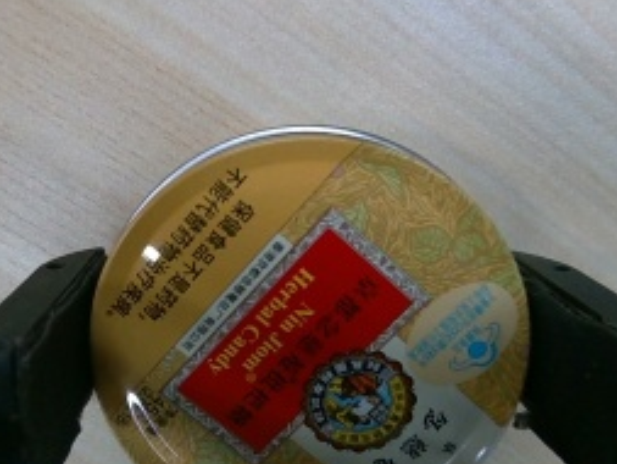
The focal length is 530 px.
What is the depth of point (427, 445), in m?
0.075
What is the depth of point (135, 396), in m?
0.075
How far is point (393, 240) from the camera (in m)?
0.069
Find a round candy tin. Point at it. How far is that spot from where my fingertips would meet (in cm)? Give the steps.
Where the fingertips would meet: pixel (292, 277), depth ≈ 11.2 cm
Round candy tin: pixel (310, 308), depth ≈ 7.1 cm
Ahead = object depth − fingertip depth = 7.1 − 11.2 = -4.1 cm
Right of the fingertips ≈ -0.1 cm
Down from the fingertips ≈ 0.2 cm
Total distance = √(ahead² + right² + down²) = √((-4.1)² + (-0.1)² + 0.2²) = 4.1 cm
